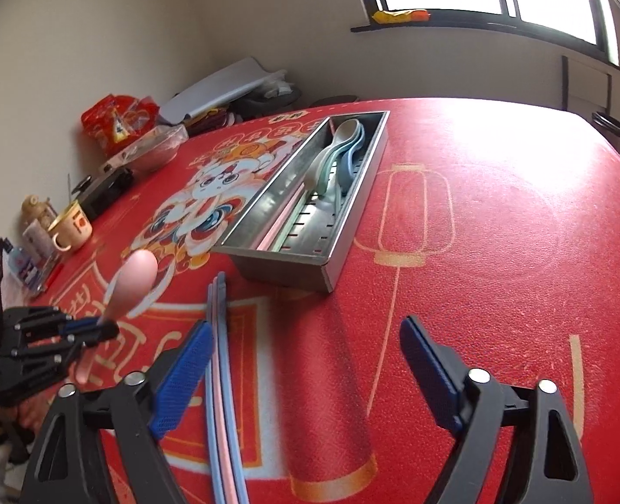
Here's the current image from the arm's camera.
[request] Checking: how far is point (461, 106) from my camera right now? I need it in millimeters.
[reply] Roughly 398 mm.
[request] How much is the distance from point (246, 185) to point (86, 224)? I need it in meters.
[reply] Roughly 0.410 m.
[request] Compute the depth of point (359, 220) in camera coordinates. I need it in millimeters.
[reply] Roughly 236 mm.
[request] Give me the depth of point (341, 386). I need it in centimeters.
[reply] Roughly 14.0 cm.
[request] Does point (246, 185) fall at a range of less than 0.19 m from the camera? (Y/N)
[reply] N.
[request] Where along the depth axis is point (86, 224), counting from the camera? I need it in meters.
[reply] Roughly 0.434 m.
